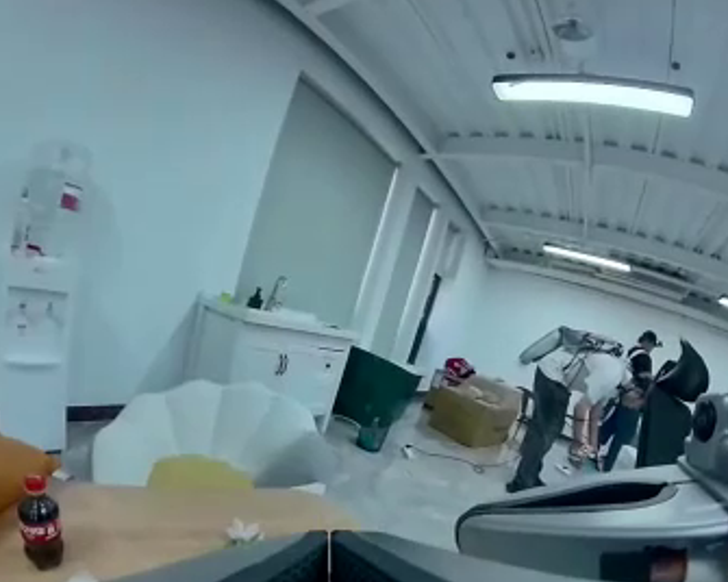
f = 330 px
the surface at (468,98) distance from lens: 262.3 cm
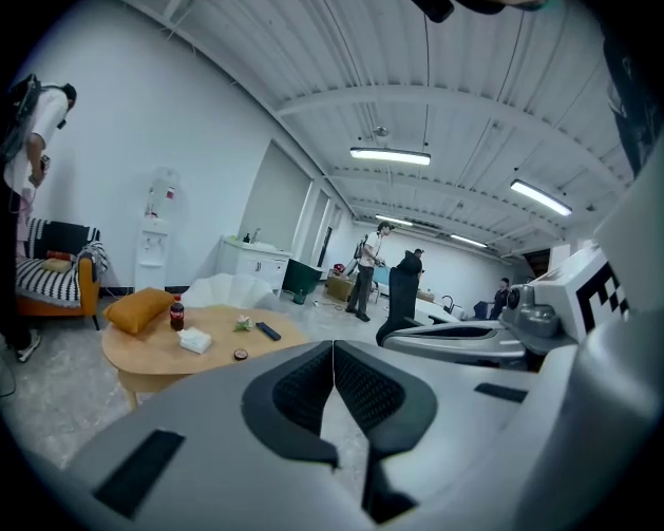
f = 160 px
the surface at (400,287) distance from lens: 123.2 cm
